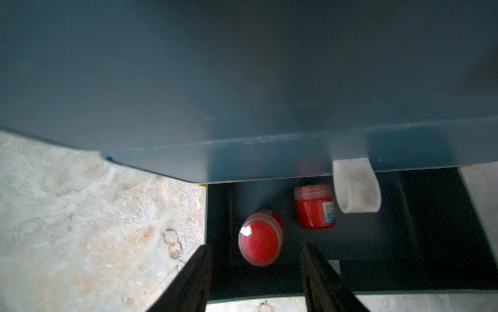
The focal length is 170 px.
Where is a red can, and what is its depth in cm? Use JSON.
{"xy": [315, 210], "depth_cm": 14.7}
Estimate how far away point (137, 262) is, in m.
0.188
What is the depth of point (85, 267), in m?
0.193
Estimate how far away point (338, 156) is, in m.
0.074
